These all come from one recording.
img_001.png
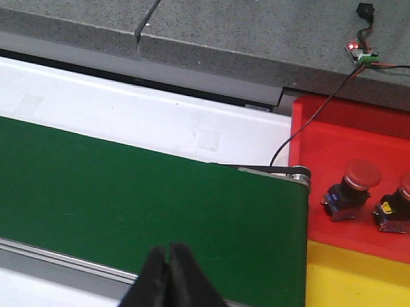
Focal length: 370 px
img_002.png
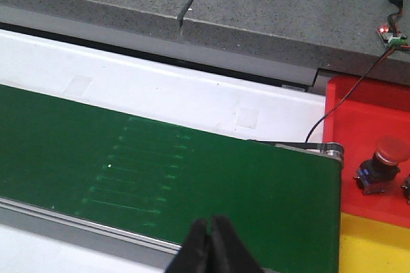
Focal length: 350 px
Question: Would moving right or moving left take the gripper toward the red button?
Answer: right

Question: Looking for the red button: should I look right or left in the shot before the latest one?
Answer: right

